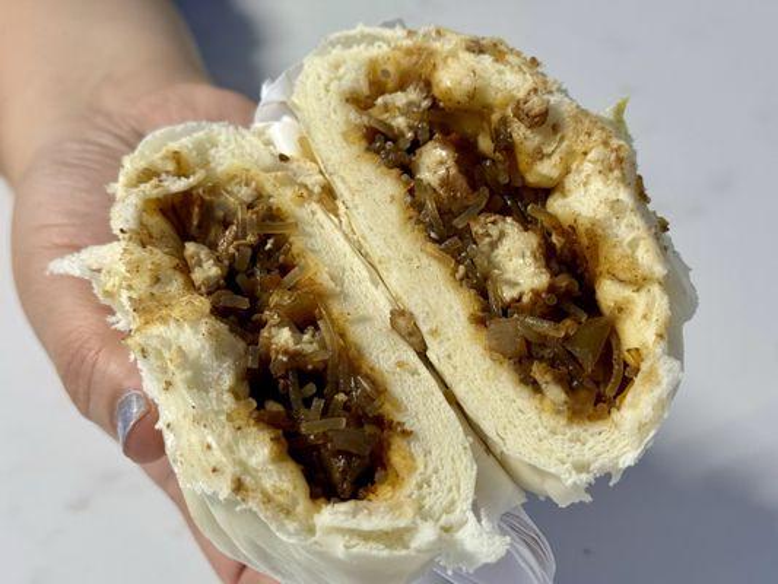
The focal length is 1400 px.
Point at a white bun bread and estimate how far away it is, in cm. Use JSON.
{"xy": [575, 203], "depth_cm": 27.9}
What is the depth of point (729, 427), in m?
0.370
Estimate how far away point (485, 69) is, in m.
0.287
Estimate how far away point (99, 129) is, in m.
0.389
